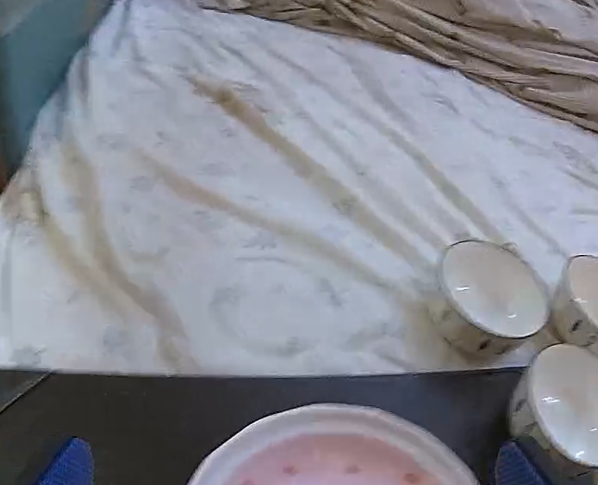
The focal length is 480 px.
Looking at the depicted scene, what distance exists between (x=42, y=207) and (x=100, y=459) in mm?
257

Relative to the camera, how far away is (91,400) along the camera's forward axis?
30.6 cm

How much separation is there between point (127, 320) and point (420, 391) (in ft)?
0.804

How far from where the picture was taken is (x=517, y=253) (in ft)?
1.645

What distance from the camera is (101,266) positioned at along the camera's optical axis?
0.388 m

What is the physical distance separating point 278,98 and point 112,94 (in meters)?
0.230

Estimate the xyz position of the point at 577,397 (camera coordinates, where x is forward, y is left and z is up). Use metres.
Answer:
(0.356, -0.249, -0.130)

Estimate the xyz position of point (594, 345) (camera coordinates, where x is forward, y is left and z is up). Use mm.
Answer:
(386, -283, -89)

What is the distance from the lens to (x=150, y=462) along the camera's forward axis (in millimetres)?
284

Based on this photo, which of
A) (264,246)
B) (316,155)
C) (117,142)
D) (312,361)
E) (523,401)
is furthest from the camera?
(316,155)

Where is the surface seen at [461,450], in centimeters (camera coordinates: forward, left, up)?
(33.4, -12.9, -16.0)

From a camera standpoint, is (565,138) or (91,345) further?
(565,138)

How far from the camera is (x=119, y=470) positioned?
0.901ft

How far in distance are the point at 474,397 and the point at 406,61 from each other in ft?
2.330

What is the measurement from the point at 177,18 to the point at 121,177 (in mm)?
558

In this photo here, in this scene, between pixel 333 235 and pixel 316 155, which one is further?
pixel 316 155

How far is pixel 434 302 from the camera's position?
0.420 metres

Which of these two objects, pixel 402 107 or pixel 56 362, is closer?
pixel 56 362

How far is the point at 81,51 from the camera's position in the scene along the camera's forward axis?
660 millimetres

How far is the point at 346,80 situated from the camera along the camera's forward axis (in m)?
0.765

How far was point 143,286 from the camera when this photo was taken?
1.262ft

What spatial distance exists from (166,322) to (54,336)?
0.302ft

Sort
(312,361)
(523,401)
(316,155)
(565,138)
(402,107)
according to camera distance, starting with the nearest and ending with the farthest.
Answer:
(523,401) → (312,361) → (316,155) → (402,107) → (565,138)
